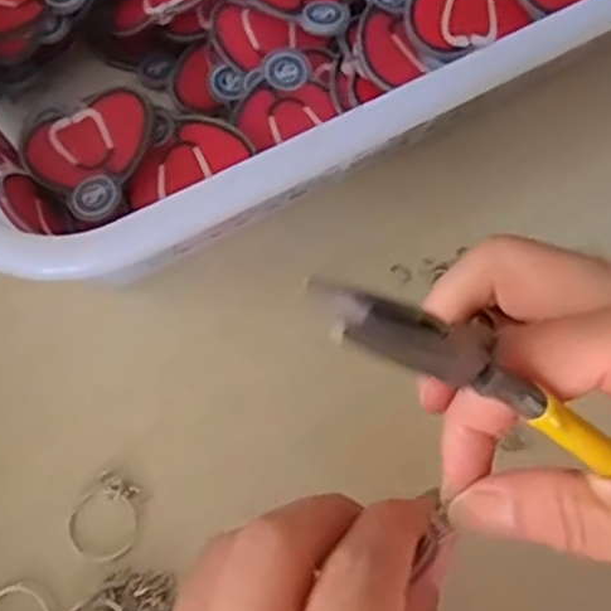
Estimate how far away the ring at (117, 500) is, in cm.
29.4
